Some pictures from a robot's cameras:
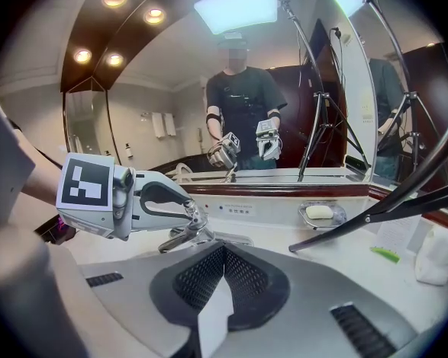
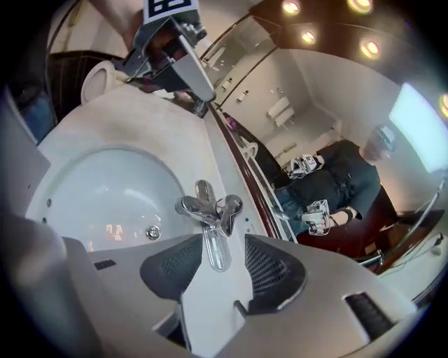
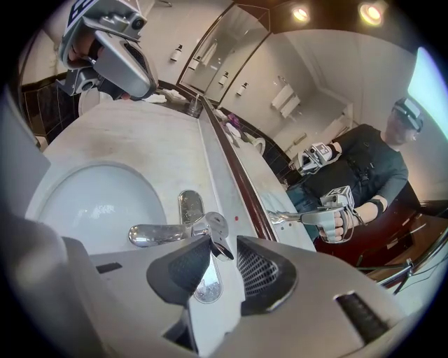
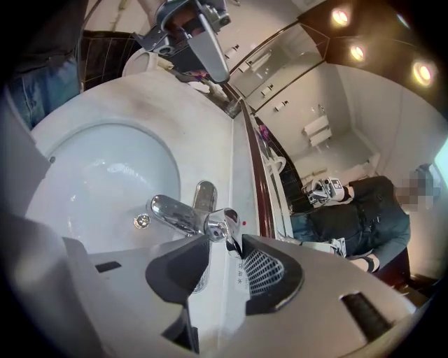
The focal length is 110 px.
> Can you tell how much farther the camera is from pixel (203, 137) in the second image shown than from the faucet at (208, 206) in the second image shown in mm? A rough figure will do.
About 359 millimetres.
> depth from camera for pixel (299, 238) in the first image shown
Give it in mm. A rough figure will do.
About 242 millimetres.
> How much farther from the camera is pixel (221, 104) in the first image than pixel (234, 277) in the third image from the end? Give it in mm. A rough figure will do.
562 millimetres.
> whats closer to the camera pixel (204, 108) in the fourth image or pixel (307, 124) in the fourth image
Pixel (204, 108) in the fourth image.
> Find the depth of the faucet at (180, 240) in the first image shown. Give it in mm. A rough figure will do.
About 210 millimetres.
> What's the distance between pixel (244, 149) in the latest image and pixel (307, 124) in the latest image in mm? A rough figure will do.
About 1373 millimetres.
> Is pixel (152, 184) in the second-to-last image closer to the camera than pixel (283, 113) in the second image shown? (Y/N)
Y.
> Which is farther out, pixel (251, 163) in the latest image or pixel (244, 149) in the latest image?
Pixel (244, 149) in the latest image.
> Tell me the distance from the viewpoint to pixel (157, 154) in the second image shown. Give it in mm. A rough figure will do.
About 287 millimetres.
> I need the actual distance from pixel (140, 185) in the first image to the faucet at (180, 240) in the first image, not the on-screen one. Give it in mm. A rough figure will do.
About 132 millimetres.
